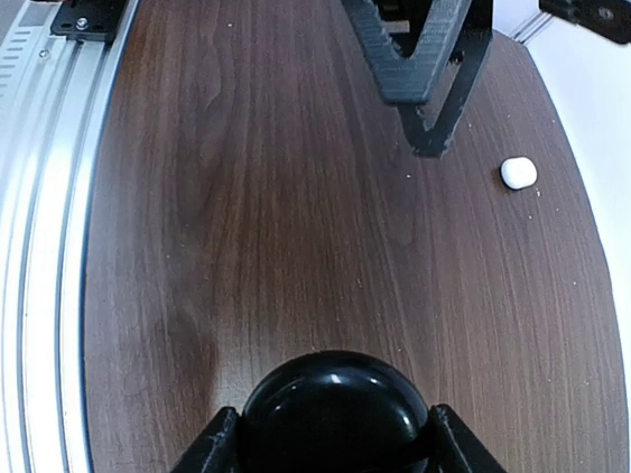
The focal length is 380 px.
Looking through the camera, pixel (597, 116) is about 21.1 in away.
By my estimate, pixel (103, 33) is 11.0 in from the camera.
Between pixel (463, 277) and pixel (141, 316), the greater distance from the camera belongs to pixel (463, 277).
Along the camera's viewing axis, pixel (61, 322) is 8.5 in out.
The straight-line distance between pixel (597, 116) and pixel (80, 306) is 31.1 in.
Pixel (80, 306) is at a depth of 8.9 in.
